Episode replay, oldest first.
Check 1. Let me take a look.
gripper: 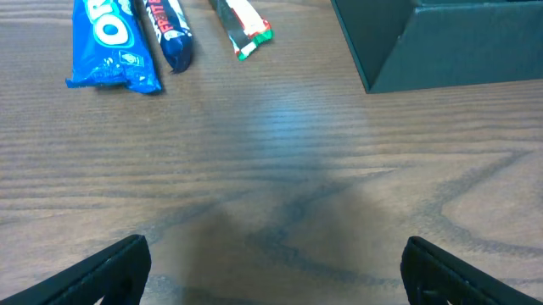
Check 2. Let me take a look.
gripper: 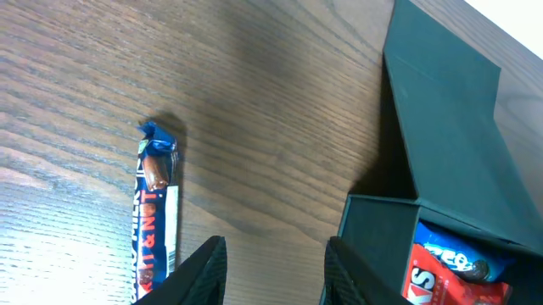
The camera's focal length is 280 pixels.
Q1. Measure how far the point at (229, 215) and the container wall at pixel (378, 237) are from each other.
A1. 12.4 cm

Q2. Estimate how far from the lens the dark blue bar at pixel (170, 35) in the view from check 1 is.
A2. 21.0 cm

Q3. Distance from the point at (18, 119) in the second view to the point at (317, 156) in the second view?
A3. 22.8 cm

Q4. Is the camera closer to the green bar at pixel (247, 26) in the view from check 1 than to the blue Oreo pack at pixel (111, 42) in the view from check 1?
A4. no

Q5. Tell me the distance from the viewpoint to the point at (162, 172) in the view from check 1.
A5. 18.9 cm

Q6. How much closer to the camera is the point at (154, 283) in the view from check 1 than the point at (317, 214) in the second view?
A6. 10.3 cm

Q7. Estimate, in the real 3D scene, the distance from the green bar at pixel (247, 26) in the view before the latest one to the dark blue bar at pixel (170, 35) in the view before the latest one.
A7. 6.2 cm

